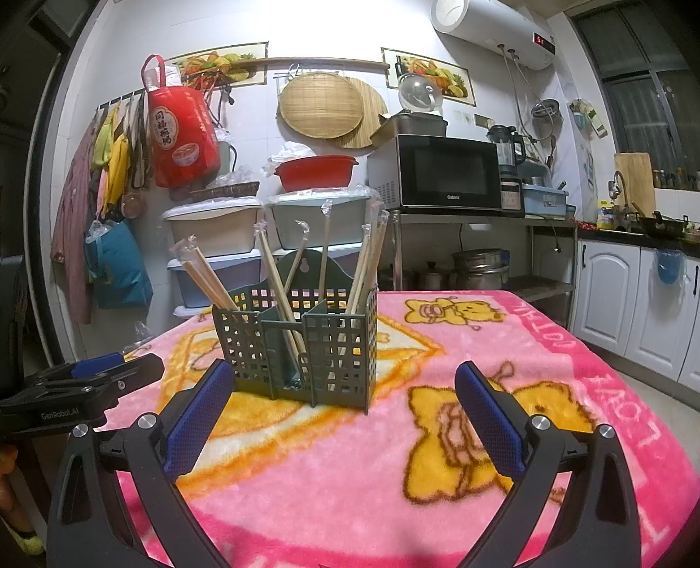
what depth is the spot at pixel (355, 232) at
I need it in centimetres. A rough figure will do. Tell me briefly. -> Depth: 89 cm.
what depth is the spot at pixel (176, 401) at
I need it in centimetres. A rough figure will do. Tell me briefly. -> Depth: 7 cm.
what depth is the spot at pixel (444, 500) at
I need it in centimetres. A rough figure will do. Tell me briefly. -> Depth: 15 cm.
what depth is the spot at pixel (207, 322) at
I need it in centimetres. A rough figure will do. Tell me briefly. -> Depth: 57 cm.
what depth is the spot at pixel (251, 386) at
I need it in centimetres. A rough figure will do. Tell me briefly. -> Depth: 30 cm.
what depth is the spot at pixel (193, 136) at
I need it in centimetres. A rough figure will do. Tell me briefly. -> Depth: 78 cm.
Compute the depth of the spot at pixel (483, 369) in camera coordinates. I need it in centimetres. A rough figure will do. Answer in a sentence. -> It's roughly 31 cm from the lens.
